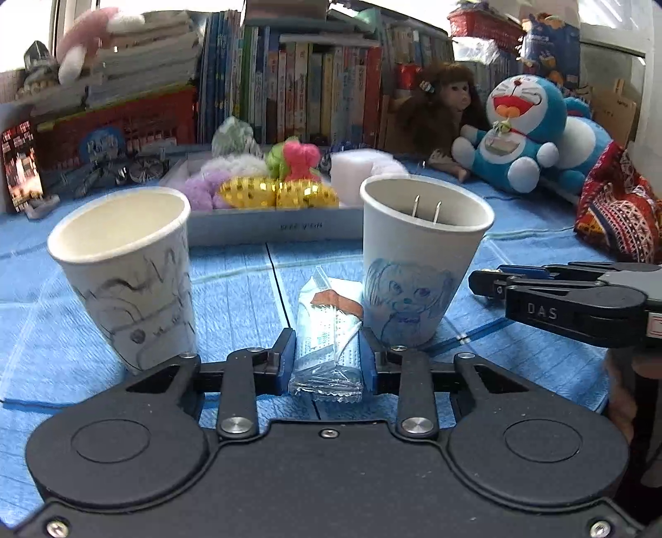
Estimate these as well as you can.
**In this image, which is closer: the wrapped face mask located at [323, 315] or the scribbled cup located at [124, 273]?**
scribbled cup

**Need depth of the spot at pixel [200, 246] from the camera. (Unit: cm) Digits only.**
26.4

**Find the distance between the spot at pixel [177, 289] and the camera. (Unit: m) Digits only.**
0.136

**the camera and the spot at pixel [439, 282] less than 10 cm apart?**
No

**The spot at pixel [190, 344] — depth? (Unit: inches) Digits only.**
6.3

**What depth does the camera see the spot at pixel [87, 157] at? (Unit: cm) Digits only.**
42.3

